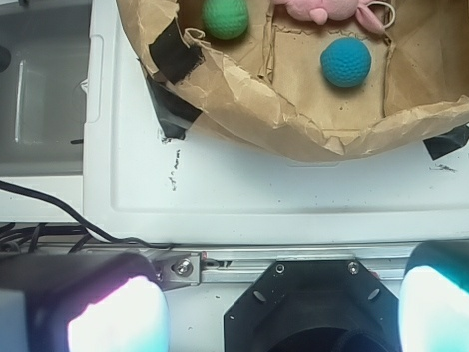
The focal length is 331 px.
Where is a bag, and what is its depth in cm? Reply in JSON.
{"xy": [298, 126], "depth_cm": 17.1}
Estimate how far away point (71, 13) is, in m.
0.331
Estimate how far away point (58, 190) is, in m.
0.296
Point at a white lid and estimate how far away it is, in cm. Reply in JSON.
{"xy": [318, 187], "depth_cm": 28.8}
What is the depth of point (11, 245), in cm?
29.5
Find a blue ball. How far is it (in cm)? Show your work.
Location: (345, 61)
Edge pixels: (346, 37), (346, 88)
Size in the image = 88 − 37 = 51 px
True size ≈ 4.2 cm
Distance from the camera = focal length × true size / size in the image = 331 × 4.2 / 51 = 27.3 cm
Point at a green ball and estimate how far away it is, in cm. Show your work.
Location: (227, 13)
Edge pixels: (202, 14), (248, 14)
Size in the image = 248 − 202 = 46 px
True size ≈ 4.1 cm
Distance from the camera = focal length × true size / size in the image = 331 × 4.1 / 46 = 29.5 cm
